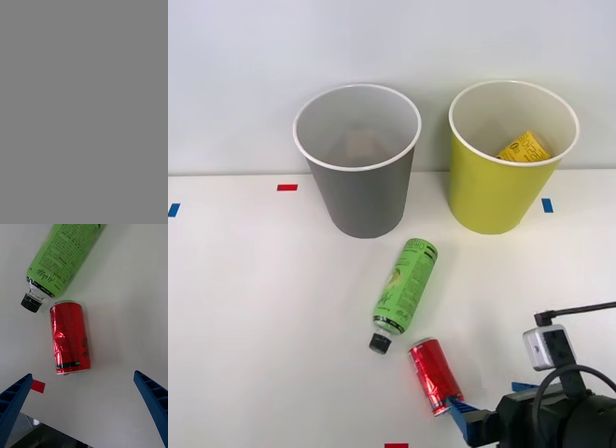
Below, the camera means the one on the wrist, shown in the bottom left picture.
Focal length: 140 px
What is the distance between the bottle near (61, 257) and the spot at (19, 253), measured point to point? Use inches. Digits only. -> 7.0
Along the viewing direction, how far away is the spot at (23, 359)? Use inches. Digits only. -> 10.9
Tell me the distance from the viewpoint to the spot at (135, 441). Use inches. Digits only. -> 7.5
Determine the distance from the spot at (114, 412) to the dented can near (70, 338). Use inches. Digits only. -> 5.2
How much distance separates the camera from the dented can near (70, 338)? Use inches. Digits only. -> 7.5
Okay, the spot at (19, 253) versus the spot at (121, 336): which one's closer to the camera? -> spot at (121, 336)
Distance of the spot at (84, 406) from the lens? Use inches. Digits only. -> 8.8
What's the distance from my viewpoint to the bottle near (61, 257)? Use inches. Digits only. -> 8.2
